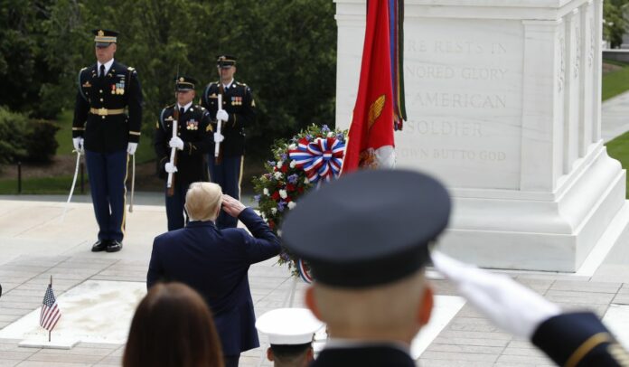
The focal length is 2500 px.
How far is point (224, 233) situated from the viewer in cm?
1081

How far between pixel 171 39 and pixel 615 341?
1755 inches

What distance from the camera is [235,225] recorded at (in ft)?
72.9

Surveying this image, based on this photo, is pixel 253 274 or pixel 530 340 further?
pixel 253 274

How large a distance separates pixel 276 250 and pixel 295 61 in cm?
3865

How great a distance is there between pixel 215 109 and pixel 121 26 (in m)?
25.8

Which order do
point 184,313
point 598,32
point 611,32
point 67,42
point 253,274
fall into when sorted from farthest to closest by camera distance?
point 611,32 > point 67,42 > point 598,32 > point 253,274 > point 184,313

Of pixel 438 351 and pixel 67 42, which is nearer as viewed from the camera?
pixel 438 351

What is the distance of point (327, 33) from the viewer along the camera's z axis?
4922cm

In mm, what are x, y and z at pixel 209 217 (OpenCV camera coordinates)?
(-454, 146, 10773)

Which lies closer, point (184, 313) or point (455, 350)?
point (184, 313)

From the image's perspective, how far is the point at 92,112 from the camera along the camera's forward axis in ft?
68.2

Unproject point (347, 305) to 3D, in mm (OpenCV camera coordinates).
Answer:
(47, 175, 3590)

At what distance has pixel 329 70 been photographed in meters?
50.0

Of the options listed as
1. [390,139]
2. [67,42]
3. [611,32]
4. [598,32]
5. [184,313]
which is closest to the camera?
[184,313]

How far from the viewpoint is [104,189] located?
2111cm

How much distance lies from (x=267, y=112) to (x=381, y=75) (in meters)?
36.3

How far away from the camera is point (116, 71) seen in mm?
20531

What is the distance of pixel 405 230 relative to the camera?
11.7 ft

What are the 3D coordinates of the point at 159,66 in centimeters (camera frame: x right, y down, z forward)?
(-299, -226, 4822)

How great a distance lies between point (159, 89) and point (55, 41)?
5.68m

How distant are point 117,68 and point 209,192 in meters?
9.93

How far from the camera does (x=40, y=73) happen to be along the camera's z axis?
63625 millimetres
